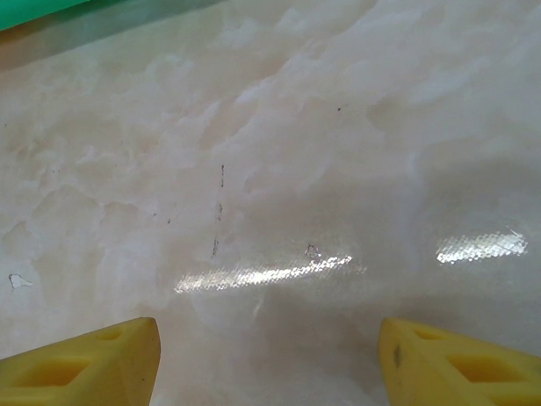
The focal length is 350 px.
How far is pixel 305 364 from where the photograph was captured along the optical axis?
0.124 m

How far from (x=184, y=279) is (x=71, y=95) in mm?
117

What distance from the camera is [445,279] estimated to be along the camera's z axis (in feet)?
0.374

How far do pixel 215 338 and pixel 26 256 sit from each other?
0.113 metres

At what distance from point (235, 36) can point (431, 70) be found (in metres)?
0.083

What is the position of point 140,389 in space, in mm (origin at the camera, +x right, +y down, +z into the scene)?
(-31, 44, 80)

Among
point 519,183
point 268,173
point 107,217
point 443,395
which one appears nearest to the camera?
point 443,395

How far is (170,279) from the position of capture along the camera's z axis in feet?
0.480

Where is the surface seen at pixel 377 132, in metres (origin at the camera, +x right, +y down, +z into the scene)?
(0.039, -0.026, 0.127)

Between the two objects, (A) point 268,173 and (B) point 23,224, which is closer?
(A) point 268,173

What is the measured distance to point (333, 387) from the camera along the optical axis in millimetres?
120

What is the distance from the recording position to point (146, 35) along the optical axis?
0.168m

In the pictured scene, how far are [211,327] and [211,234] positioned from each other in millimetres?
37

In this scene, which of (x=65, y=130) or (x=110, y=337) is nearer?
(x=110, y=337)

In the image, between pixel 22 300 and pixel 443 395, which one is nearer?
pixel 443 395

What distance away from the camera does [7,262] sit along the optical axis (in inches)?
6.99

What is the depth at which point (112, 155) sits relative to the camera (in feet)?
0.541

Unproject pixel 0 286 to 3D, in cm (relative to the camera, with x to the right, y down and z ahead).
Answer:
(-14.1, 4.3, 17.7)

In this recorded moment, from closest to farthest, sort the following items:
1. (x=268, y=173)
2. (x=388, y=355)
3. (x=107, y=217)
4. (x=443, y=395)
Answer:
1. (x=443, y=395)
2. (x=388, y=355)
3. (x=268, y=173)
4. (x=107, y=217)

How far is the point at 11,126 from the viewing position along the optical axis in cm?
19.0

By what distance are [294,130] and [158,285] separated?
0.285ft

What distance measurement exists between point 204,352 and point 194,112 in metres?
0.102

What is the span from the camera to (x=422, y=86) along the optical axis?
0.124 metres
